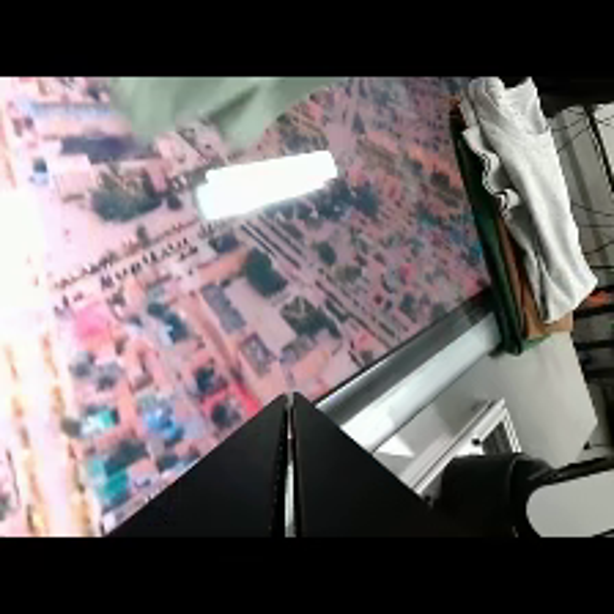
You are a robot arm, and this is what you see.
For the surface at (492, 365) and the surface at (53, 127), which is farther from the camera? Answer: the surface at (492, 365)
The surface at (439, 253) and the surface at (124, 368): which is further from the camera? Answer: the surface at (439, 253)
Is the surface at (305, 338) at less than 0.3 m from the camera? Answer yes or no. Answer: no
Which sits in front relative to the camera, the surface at (316, 379) or the surface at (456, 157)? Answer: the surface at (316, 379)
How far is the surface at (305, 338) to the surface at (124, 368) in metres? A rough figure will do. Answer: 0.20 m
